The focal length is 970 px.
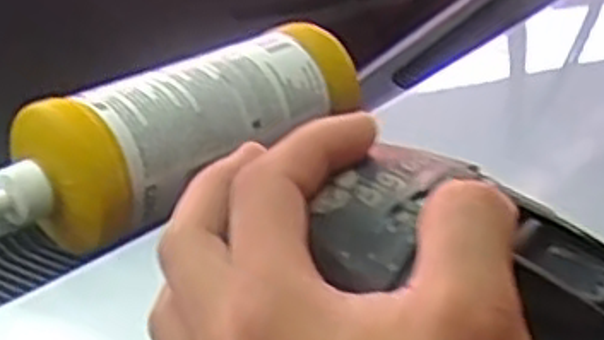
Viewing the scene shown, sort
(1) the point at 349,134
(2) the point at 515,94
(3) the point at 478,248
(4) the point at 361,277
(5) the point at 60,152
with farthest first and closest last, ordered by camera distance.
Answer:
(2) the point at 515,94 > (5) the point at 60,152 > (1) the point at 349,134 > (4) the point at 361,277 > (3) the point at 478,248

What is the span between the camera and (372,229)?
0.914ft

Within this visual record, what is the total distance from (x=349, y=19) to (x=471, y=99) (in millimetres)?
382

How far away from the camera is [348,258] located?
275 millimetres

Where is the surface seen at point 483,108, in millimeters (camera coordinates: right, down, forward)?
(243, -83, 1288)

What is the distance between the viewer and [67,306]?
0.435m

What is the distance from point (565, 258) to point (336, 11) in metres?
1.328

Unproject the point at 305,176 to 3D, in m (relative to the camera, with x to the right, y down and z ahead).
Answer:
(0.001, 0.002, 0.285)

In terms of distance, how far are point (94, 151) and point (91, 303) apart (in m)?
0.093

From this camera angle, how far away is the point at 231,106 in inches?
21.78

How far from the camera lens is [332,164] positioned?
29.6 centimetres

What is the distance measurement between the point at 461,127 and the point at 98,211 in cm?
86.9

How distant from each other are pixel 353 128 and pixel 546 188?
1.266 meters

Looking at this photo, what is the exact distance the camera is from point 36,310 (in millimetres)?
434

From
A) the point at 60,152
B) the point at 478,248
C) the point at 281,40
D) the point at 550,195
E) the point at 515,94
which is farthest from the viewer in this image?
the point at 550,195

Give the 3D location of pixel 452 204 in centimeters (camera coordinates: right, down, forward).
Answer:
(3.8, 0.9, 24.6)

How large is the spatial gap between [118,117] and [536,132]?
0.948 meters

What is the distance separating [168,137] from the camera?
0.524m

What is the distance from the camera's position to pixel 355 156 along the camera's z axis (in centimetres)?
30.0

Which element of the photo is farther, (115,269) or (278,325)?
(115,269)

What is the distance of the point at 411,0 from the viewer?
152.7 cm

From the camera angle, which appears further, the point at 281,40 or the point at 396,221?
the point at 281,40

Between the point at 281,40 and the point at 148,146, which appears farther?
the point at 281,40
